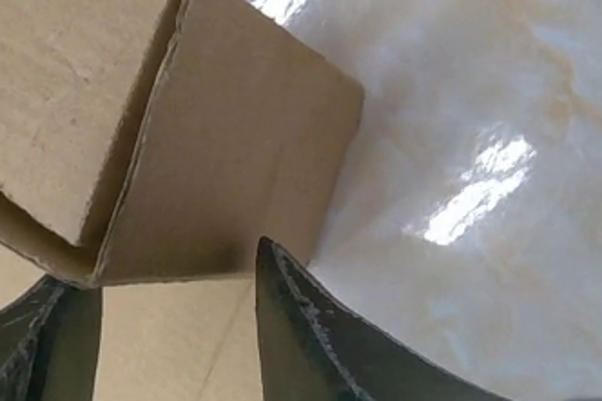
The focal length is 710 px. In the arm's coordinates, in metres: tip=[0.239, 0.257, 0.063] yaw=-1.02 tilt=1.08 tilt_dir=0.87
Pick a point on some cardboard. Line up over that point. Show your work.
Cardboard: at (131, 126)
Where the gripper would land: (275, 258)
Error right in the picture ~ 0.012 m (as if seen from straight overhead; perspective puts the point's pixel left of the landing spot)
Error up in the picture ~ 0.022 m
Picture right, in the arm's axes = (cos(yaw), sin(yaw)) = (cos(-1.02), sin(-1.02)) = (0.523, -0.852)
Picture up, in the arm's axes = (-sin(yaw), cos(yaw)) = (0.852, 0.523)
Move = error right * picture right + error up * picture up = 0.012 * (0.523, -0.852) + 0.022 * (0.852, 0.523) = (0.025, 0.001) m
Target = tip + move = (0.239, 0.257) + (0.025, 0.001) = (0.264, 0.258) m
Distance to move = sqrt(0.025**2 + 0.001**2) = 0.025 m
Lined up to begin with (within 0.02 m)? 0.025 >= 0.02, so no
